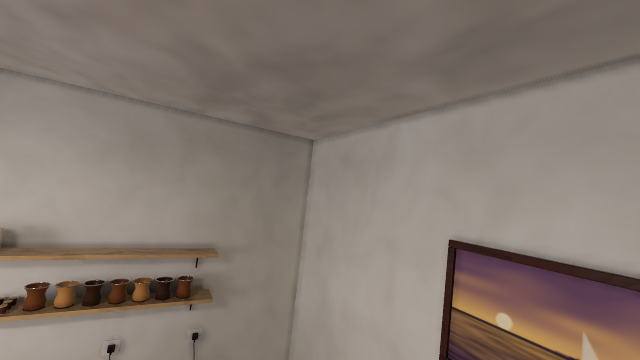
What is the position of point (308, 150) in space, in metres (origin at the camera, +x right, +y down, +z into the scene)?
(-0.095, -0.245, 2.262)

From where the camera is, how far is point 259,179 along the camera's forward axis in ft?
6.734

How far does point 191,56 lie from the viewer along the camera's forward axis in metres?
1.018

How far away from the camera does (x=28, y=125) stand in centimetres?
142.6

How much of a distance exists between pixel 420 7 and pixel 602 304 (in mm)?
900

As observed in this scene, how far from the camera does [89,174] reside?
61.09 inches

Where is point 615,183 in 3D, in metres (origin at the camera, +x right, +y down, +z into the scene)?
(0.802, 0.009, 0.739)

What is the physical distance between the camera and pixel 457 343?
1036mm

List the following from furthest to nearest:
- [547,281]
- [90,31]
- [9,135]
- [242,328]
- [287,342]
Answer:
[287,342] → [242,328] → [9,135] → [90,31] → [547,281]

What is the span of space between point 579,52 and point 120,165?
2.105 meters

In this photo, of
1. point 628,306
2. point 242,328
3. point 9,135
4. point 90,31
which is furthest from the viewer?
point 242,328

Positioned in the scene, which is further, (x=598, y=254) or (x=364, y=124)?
(x=364, y=124)

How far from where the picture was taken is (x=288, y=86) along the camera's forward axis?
1200 millimetres

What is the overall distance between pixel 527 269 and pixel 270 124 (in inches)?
63.31

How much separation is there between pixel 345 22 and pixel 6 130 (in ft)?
5.897

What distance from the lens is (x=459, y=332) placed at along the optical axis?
1035 mm

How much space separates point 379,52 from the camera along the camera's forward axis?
2.784 feet

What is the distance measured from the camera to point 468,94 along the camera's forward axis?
107.7cm

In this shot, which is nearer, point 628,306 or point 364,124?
point 628,306

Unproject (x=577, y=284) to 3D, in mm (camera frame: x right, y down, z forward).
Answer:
(727, 295, 769)

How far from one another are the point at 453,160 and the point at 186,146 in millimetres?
1593

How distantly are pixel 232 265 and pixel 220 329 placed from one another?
445 millimetres
